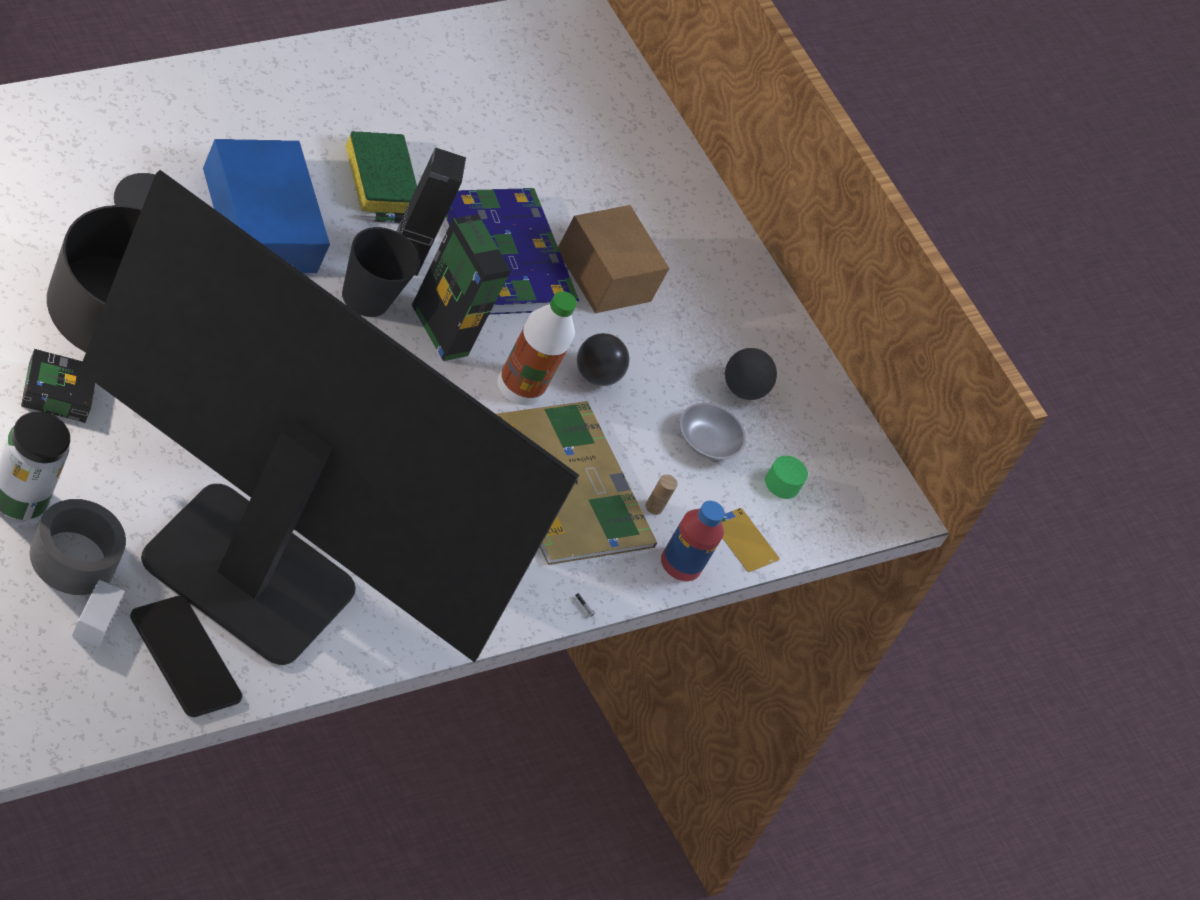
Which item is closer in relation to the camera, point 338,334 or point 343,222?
point 338,334

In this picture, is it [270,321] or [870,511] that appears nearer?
[270,321]

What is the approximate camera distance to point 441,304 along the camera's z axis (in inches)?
197.06

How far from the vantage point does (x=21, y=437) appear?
456.8 centimetres

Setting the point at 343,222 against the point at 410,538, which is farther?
the point at 343,222

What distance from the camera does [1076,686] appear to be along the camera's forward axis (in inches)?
246.76

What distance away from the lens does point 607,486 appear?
497.9cm

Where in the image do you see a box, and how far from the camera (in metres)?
(269, 197), 5.018 metres

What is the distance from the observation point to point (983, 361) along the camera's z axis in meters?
5.016

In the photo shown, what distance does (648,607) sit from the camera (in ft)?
16.069

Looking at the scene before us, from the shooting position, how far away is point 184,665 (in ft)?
15.086

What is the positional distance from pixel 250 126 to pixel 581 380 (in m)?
0.539

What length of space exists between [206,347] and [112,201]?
0.544 metres

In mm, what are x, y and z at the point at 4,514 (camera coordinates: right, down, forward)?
(-684, 74, 4644)

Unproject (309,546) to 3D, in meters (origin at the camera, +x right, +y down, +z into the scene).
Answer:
(-0.342, 0.114, 4.764)

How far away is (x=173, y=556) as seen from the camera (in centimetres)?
468.6

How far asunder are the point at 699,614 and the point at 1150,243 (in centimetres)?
164.1

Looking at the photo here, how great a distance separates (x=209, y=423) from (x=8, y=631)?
1.069 ft
